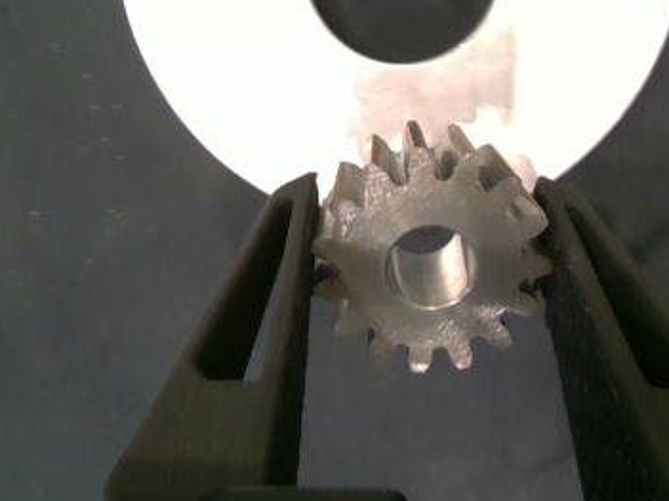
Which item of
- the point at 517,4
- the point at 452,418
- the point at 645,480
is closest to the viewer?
the point at 645,480

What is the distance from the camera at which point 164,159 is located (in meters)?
0.17

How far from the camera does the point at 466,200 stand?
0.10 m

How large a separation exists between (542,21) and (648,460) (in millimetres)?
118

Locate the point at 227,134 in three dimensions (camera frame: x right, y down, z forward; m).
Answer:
(-0.028, -0.031, 0.162)

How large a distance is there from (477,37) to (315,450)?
0.14 meters

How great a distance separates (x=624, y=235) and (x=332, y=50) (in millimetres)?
99

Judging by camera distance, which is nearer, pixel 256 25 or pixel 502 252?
pixel 502 252

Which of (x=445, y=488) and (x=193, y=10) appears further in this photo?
(x=445, y=488)

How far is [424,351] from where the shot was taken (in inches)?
4.43

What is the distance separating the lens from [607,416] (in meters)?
0.08

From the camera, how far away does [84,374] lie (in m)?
0.19

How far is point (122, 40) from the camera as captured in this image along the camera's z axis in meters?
0.16

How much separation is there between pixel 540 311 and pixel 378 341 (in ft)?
0.10

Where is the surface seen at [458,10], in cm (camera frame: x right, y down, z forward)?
(3.2, -6.2, 15.5)

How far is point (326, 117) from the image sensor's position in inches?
6.31

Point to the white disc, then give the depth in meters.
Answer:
(239, 101), 0.159 meters

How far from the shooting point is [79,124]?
6.63 inches
